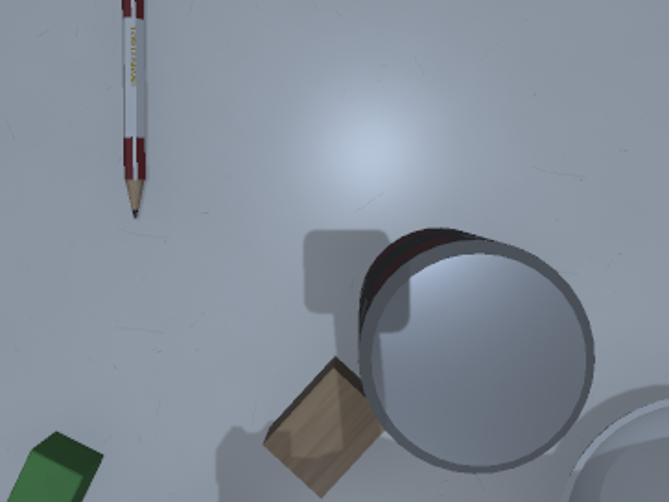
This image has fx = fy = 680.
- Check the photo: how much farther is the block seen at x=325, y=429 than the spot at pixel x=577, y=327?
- 4 inches.
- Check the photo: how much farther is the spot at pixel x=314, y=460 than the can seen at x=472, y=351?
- 4 inches.
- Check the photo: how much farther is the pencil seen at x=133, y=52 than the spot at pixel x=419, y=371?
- 4 inches.
